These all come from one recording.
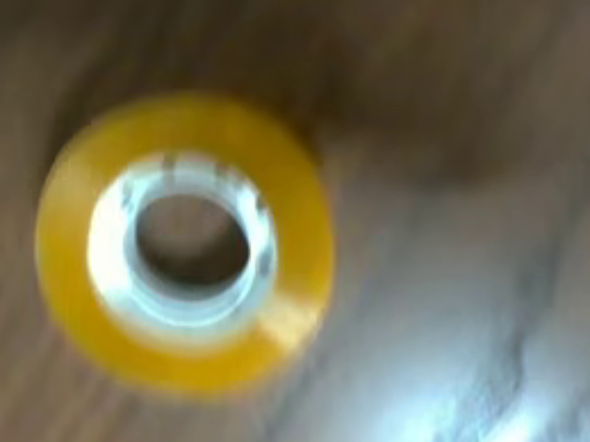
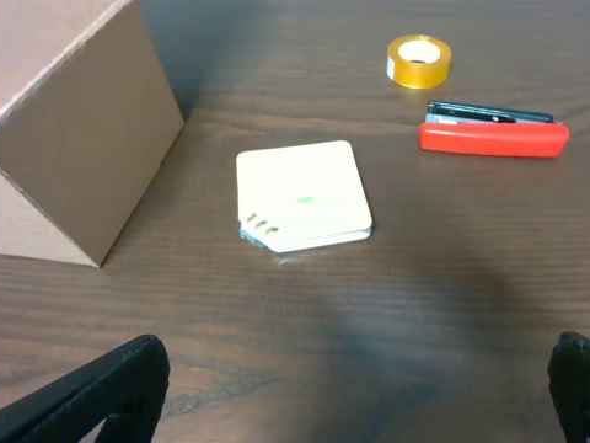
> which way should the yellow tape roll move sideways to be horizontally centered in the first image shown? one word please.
Right.
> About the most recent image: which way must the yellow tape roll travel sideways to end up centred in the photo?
Left.
